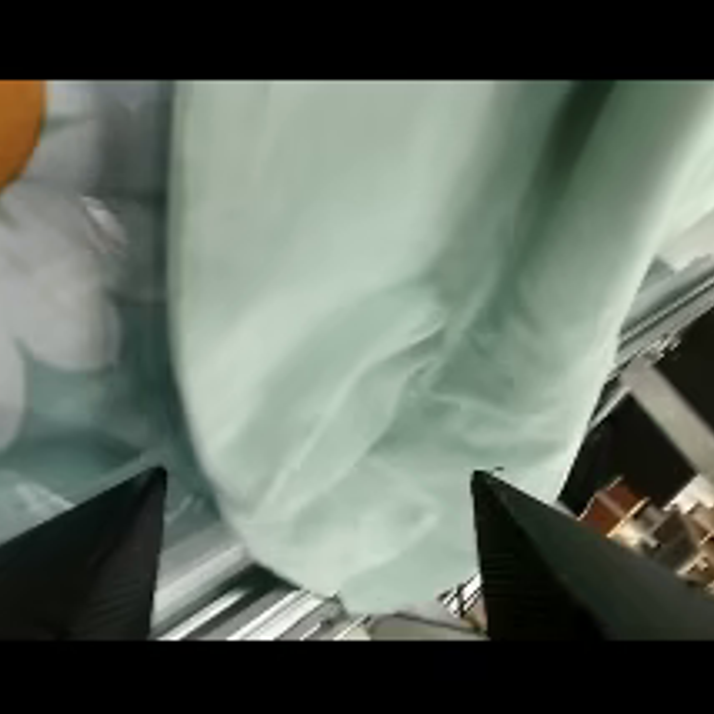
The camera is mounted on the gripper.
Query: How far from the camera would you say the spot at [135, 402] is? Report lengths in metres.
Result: Maybe 0.161 metres.
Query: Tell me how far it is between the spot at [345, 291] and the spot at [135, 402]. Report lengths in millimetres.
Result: Roughly 58 millimetres.
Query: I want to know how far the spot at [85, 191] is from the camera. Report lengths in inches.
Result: It's 4.6 inches away.
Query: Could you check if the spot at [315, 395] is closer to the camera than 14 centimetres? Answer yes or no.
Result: No
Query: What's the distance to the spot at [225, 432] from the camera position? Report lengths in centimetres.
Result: The depth is 19.7 centimetres.
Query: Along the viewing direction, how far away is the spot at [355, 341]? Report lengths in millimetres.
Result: Maybe 216 millimetres.
